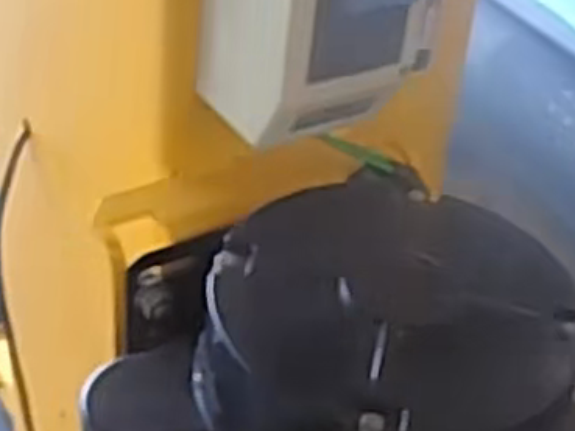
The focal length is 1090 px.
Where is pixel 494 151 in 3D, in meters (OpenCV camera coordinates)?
(0.299, -0.092, 1.564)

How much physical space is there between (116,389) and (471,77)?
3.789 ft

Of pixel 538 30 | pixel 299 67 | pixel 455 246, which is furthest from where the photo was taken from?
pixel 538 30

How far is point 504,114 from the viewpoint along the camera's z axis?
5.022ft

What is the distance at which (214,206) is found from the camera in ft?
1.69

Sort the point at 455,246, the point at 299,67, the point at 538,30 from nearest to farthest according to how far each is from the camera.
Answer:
1. the point at 299,67
2. the point at 455,246
3. the point at 538,30

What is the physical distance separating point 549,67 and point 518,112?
9.0cm

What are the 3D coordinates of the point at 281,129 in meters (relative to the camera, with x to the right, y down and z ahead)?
(-0.003, -0.037, 0.462)

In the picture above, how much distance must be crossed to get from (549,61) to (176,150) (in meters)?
1.02

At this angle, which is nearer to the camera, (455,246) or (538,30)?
(455,246)

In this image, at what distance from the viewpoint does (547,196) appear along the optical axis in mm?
1525

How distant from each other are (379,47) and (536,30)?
104.1cm

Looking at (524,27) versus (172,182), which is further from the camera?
(524,27)

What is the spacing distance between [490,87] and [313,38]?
1.13 m

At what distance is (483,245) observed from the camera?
49.0cm

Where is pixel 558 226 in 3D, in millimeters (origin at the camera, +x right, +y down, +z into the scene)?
(382, 15, 1528)

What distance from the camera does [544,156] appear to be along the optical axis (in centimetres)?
150.4

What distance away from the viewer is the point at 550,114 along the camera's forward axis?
1.47 m

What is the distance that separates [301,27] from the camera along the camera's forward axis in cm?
43.0

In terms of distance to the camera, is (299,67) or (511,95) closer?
(299,67)

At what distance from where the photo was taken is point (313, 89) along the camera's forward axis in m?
0.45

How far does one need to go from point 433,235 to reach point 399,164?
63 millimetres

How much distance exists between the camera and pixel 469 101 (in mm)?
1556
